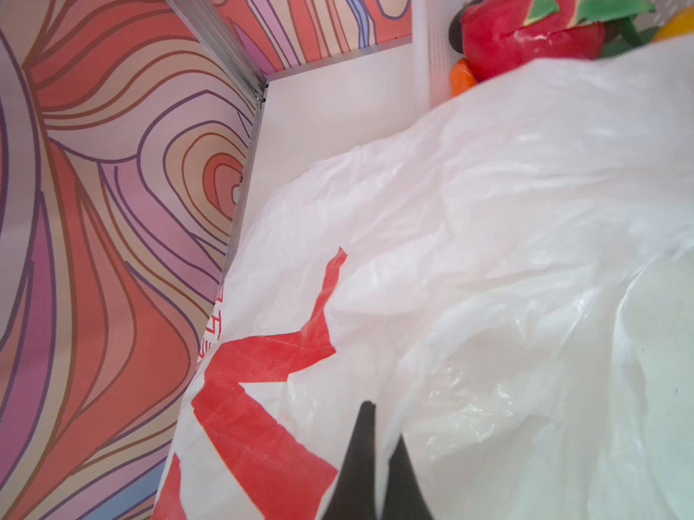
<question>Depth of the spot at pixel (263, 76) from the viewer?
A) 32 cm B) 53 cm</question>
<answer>B) 53 cm</answer>
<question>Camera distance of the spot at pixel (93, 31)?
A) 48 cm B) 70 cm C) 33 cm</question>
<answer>C) 33 cm</answer>
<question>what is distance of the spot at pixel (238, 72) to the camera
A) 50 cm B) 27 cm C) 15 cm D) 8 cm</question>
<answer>A) 50 cm</answer>
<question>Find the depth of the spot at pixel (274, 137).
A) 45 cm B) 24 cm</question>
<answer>A) 45 cm</answer>
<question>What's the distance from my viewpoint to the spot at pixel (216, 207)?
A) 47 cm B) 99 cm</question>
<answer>A) 47 cm</answer>
